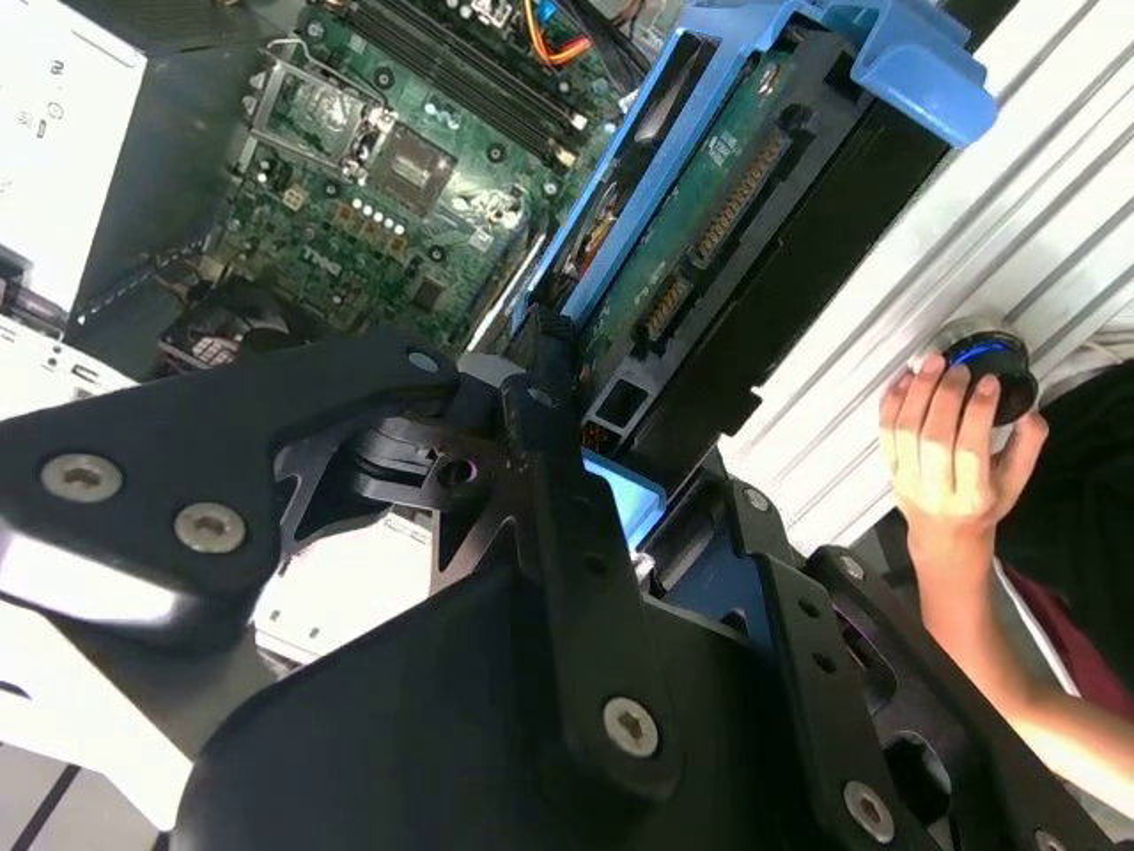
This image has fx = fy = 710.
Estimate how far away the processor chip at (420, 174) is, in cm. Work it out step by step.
Real size ≈ 4.2 cm
Edges: (381, 151), (443, 188)
Apparent size = sqrt((443 - 381)^2 + (188 - 151)^2) = 72 px
Depth = focal length * real size / apparent size = 710 * 4.2 / 72 = 41.4 cm
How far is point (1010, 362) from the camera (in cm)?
45.3
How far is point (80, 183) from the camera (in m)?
0.296
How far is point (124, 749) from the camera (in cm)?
6.1
